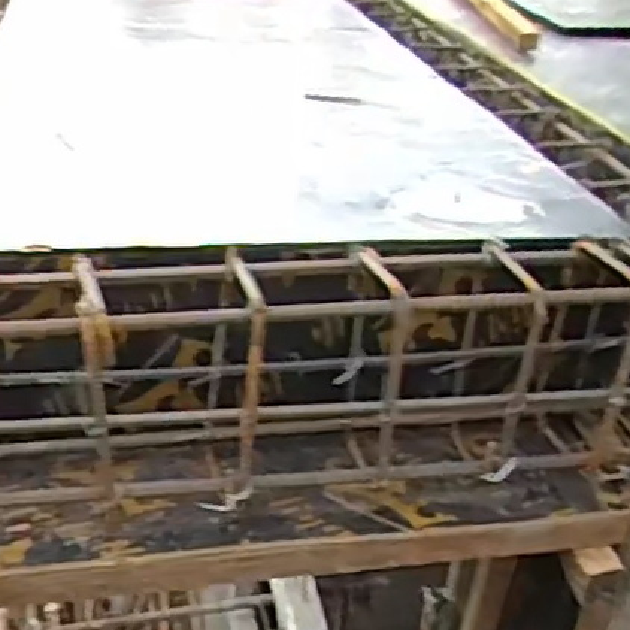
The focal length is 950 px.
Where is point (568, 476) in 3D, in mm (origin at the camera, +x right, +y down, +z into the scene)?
(315, 202, 1182)

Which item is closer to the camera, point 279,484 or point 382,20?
point 279,484

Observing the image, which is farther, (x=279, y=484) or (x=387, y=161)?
(x=387, y=161)

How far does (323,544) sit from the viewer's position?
1.060 metres

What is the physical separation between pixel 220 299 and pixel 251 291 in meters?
0.123

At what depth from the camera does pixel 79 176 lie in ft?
4.095

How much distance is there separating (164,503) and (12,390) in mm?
223

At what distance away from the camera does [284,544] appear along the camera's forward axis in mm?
1052

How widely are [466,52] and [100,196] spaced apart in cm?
136.7

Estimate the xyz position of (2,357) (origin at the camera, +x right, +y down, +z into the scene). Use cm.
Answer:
(-36.7, 5.0, 110.9)

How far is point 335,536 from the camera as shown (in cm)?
106.8

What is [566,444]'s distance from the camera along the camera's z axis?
1.282 metres

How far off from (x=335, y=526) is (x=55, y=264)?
42.8cm

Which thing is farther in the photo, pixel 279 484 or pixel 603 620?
pixel 603 620

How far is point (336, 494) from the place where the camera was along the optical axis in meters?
1.138

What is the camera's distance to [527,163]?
1.471 metres

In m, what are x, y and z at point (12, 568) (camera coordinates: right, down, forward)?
(-0.321, 0.268, 0.993)

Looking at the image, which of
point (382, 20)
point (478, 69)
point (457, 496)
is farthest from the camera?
point (382, 20)

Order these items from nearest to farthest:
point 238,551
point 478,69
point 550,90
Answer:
point 238,551 → point 550,90 → point 478,69

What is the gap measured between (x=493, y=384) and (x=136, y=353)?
1.512 feet

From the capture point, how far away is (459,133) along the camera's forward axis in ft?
5.242

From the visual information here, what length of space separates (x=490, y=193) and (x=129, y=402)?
0.573 metres

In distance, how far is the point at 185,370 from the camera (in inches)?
45.02
